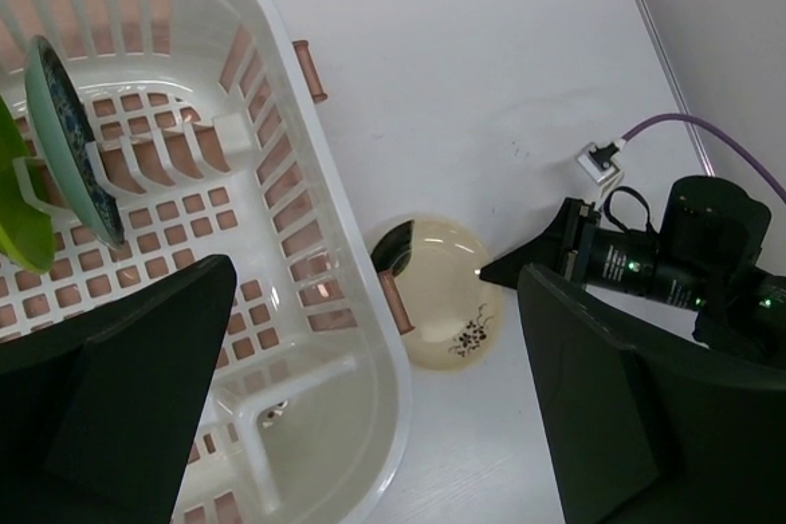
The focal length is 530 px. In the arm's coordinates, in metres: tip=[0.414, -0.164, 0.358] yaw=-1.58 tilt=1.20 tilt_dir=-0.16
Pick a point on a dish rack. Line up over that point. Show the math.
Dish rack: at (172, 42)
Where the gripper would land: (241, 334)
Offset right in the picture ≈ -0.083 m
Offset up in the picture ≈ 0.228 m
Picture right, in the arm's axes = (cos(yaw), sin(yaw)) = (cos(-1.58), sin(-1.58)) = (-0.009, -1.000)
Picture up, in the arm's axes = (-sin(yaw), cos(yaw)) = (1.000, -0.009)
Move = offset right × picture right + offset up × picture up = -0.083 × (-0.009, -1.000) + 0.228 × (1.000, -0.009) = (0.229, 0.081) m
New position = tip + move = (0.414, -0.164) + (0.229, 0.081) = (0.643, -0.083) m
Distance to move = √(0.229² + 0.081²) = 0.243 m
Already lined up (within 0.02 m)? 0.243 ≥ 0.02, so no
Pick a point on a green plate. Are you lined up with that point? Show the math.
Green plate: at (16, 229)
Where the gripper would land: (241, 334)
Offset right in the picture ≈ -0.153 m
Offset up in the picture ≈ 0.055 m
Picture right, in the arm's axes = (cos(yaw), sin(yaw)) = (cos(-1.58), sin(-1.58)) = (-0.009, -1.000)
Picture up, in the arm's axes = (-sin(yaw), cos(yaw)) = (1.000, -0.009)
Move = offset right × picture right + offset up × picture up = -0.153 × (-0.009, -1.000) + 0.055 × (1.000, -0.009) = (0.056, 0.153) m
New position = tip + move = (0.414, -0.164) + (0.056, 0.153) = (0.470, -0.011) m
Distance to move = √(0.056² + 0.153²) = 0.163 m
Lined up (within 0.02 m)? 0.163 ≥ 0.02, so no
